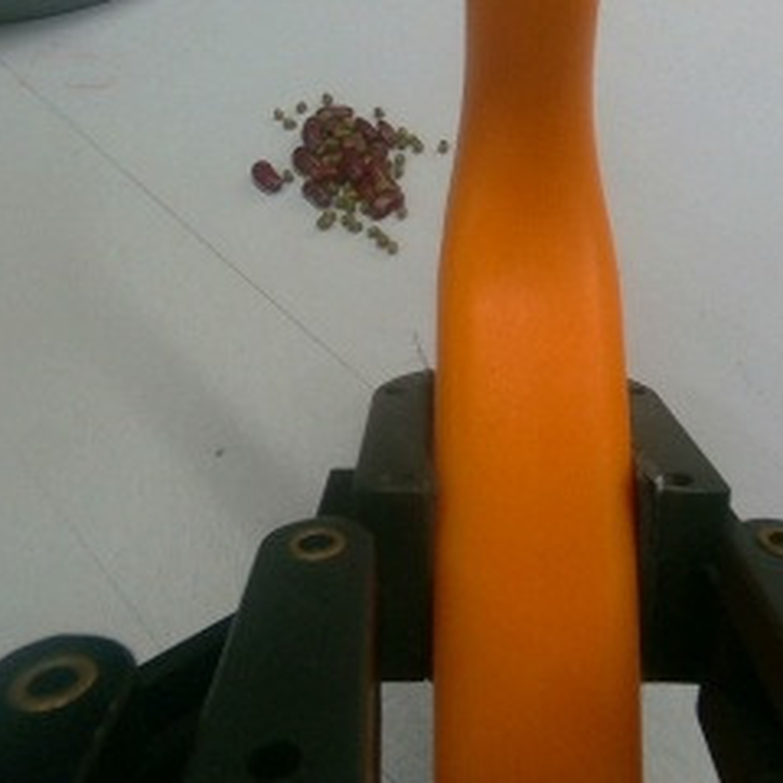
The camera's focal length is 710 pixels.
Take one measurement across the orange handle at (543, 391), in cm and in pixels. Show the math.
True span ≈ 2.2 cm
Endpoints: (438, 391), (624, 391)
Span in the image = 624 - 438 = 186 px
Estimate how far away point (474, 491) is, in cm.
8.1
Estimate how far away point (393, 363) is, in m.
0.23
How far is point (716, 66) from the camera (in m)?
0.31
